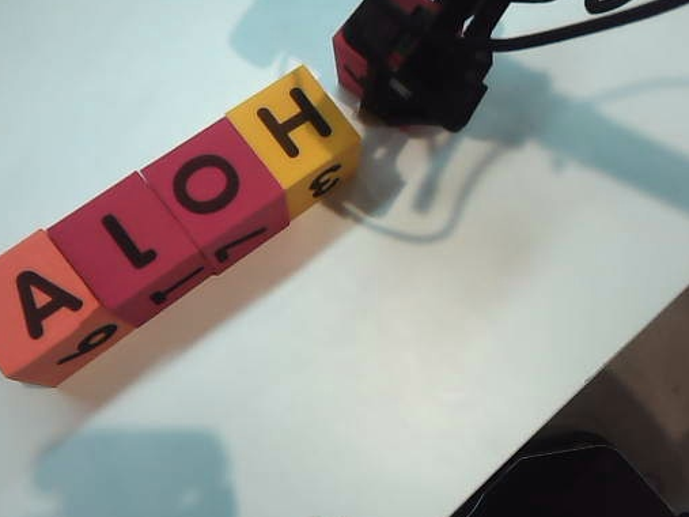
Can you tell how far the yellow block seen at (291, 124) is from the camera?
Maybe 0.297m.
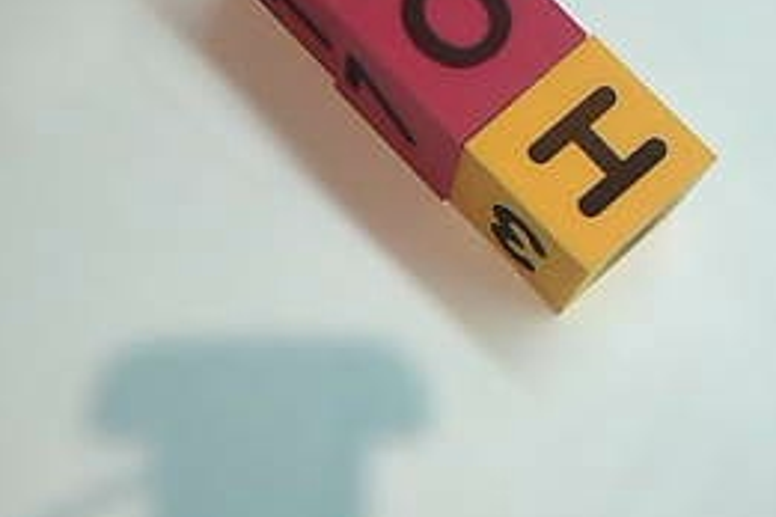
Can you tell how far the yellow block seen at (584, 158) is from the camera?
Maybe 0.350m.
